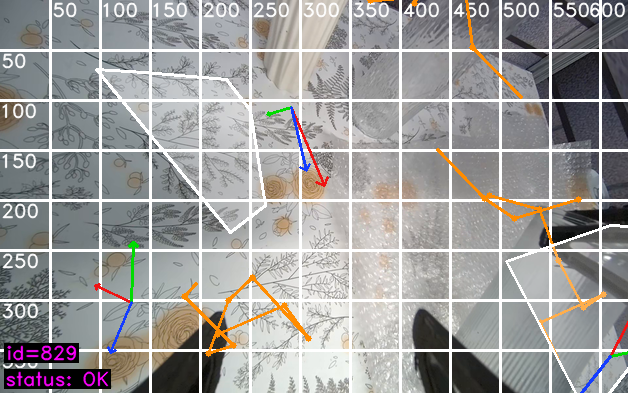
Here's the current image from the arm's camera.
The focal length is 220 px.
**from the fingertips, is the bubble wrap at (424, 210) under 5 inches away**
no

